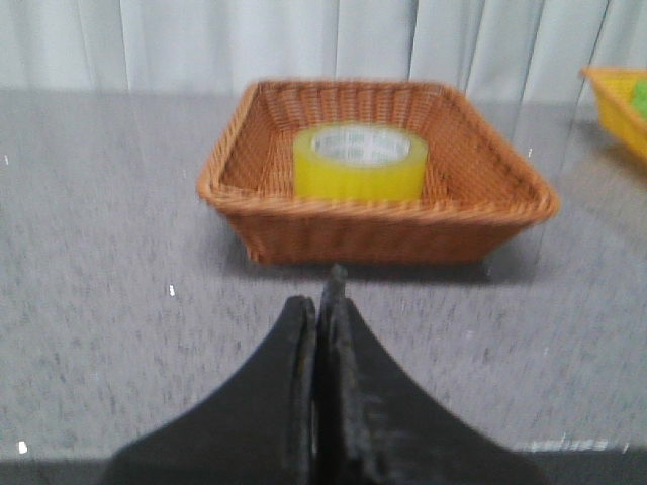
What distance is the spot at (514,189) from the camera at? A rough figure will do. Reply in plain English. The photo places the spot at (514,189) at a depth of 38 cm.
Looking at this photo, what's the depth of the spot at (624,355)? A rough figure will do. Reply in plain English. The estimated depth of the spot at (624,355) from the camera is 29 cm.
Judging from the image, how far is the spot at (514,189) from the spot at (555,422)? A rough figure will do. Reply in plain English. The actual distance between the spot at (514,189) and the spot at (555,422) is close to 18 cm.
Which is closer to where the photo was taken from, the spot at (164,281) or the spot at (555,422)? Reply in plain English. Of the spot at (164,281) and the spot at (555,422), nearest the camera position is the spot at (555,422).
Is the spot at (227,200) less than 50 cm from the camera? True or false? True
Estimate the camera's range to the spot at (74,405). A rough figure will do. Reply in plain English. Judging by eye, the spot at (74,405) is 25 cm from the camera.
